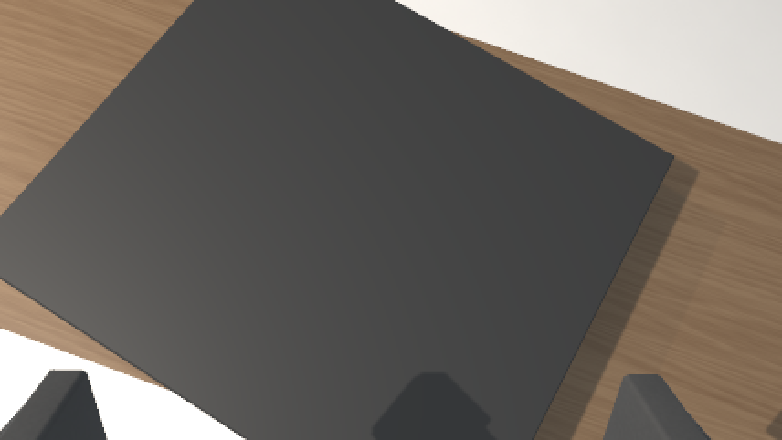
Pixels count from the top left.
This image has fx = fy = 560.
Query: What lateral offset separates the box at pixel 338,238 from the gripper's fingertips?
Result: 6 millimetres to the left
Query: Left or right of the claw is the spot at pixel 516,298?
Result: right
Query: Would moving the gripper 50 millimetres in its pointing direction leave it still before the box? True or false?
Result: true
Query: Compute the depth of the spot at pixel 516,298 in camera coordinates.
Result: around 210 millimetres
